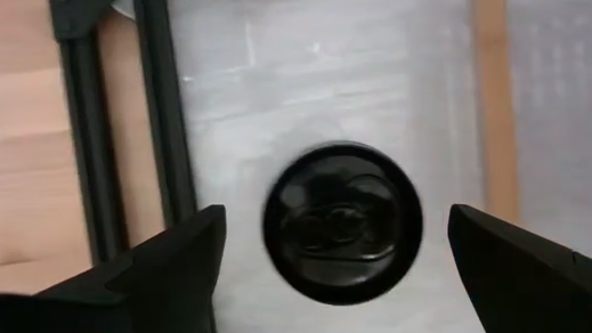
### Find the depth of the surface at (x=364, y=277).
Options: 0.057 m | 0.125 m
0.125 m

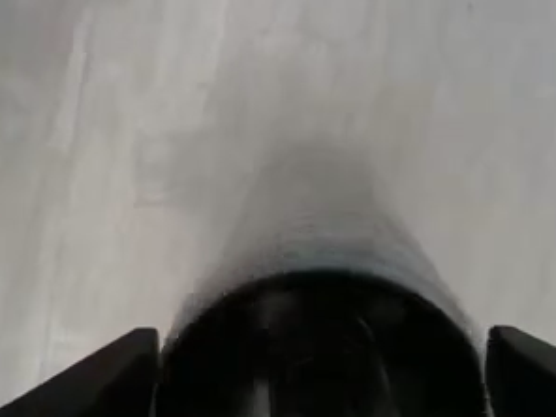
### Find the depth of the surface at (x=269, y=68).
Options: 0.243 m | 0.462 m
0.243 m

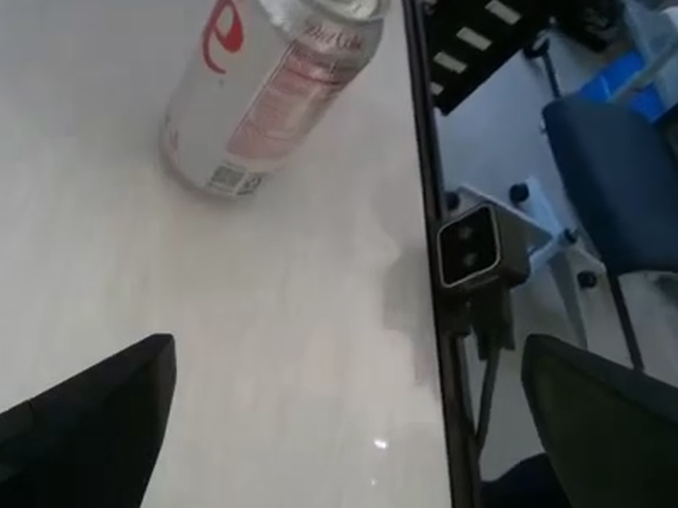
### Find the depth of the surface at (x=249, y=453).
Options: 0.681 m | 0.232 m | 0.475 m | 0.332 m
0.232 m

